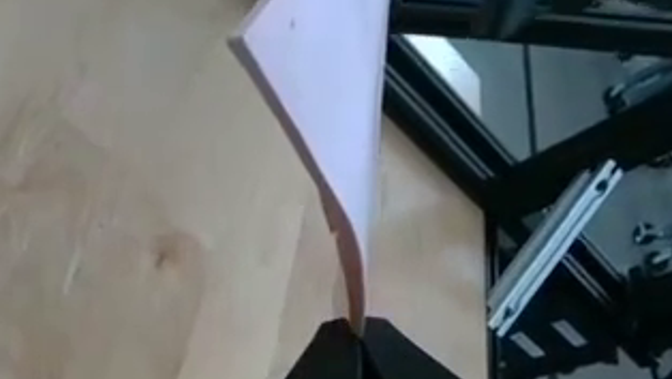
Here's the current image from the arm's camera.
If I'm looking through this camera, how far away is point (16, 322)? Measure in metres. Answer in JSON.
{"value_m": 0.239}

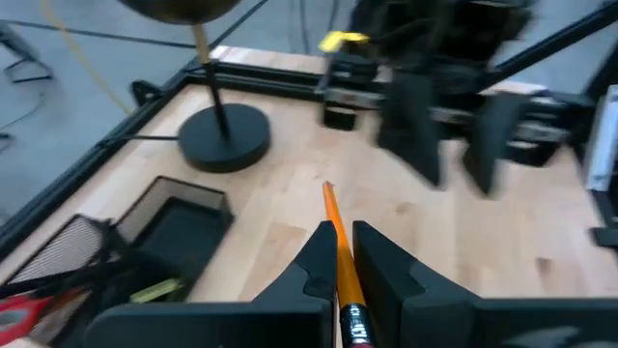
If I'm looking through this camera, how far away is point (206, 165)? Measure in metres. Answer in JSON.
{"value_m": 0.473}

